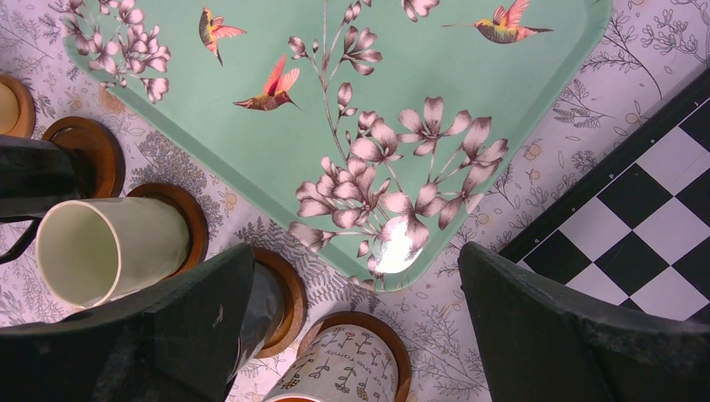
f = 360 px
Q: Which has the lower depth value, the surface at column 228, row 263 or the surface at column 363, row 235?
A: the surface at column 228, row 263
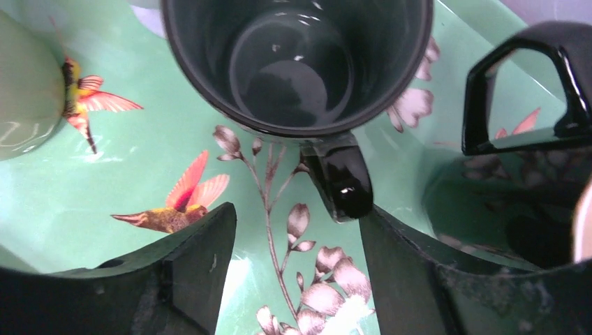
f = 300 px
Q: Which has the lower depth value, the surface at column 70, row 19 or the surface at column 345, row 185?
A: the surface at column 345, row 185
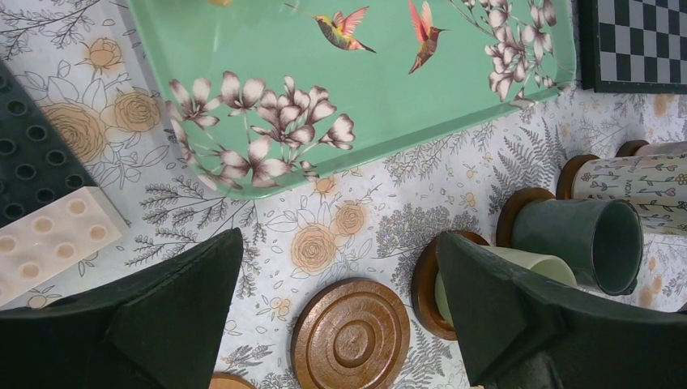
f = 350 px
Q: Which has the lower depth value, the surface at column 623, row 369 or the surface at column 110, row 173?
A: the surface at column 623, row 369
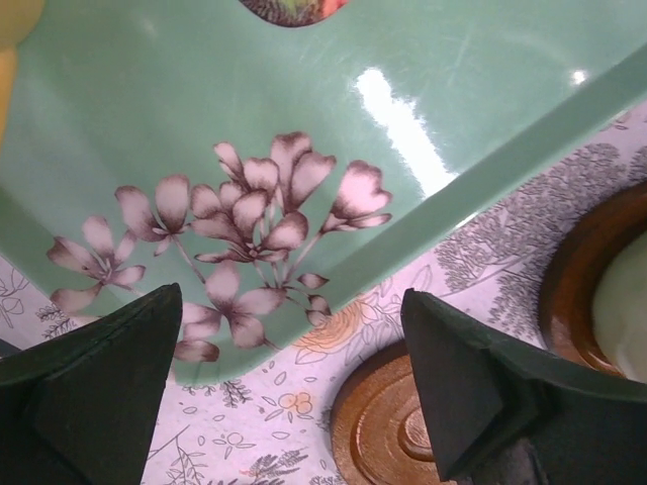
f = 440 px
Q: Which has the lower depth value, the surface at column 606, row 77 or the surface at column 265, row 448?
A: the surface at column 606, row 77
